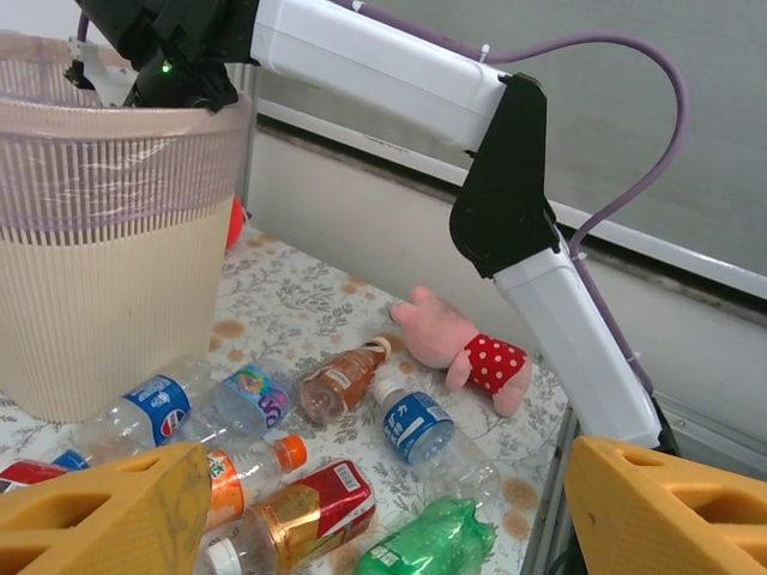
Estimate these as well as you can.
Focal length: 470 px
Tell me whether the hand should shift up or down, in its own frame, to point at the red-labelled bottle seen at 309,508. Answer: down
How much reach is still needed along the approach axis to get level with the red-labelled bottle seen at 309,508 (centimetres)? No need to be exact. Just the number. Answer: 19
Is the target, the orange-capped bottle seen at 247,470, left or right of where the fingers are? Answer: left
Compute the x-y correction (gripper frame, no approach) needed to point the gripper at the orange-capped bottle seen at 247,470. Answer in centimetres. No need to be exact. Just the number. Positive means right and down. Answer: [-11, 23]
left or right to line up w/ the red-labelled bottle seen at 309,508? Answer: left
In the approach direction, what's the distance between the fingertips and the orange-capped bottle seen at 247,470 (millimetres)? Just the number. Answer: 218
